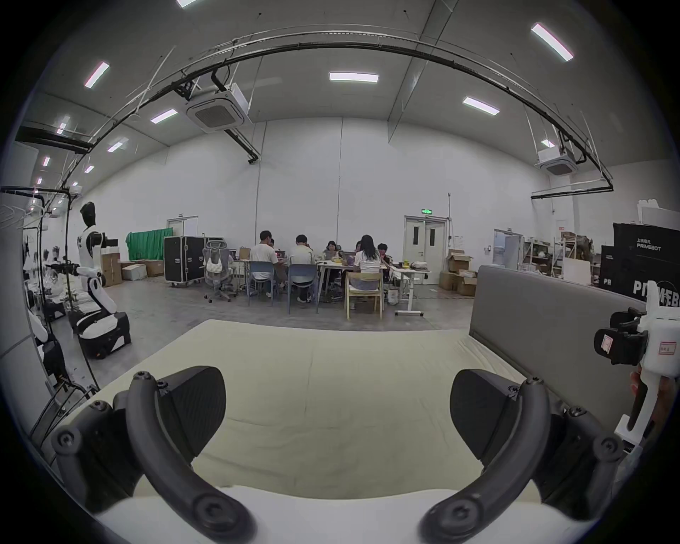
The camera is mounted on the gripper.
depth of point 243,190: 592cm.
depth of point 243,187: 591cm.
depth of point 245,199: 597cm.
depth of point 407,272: 316cm.
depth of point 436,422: 54cm.
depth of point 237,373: 79cm.
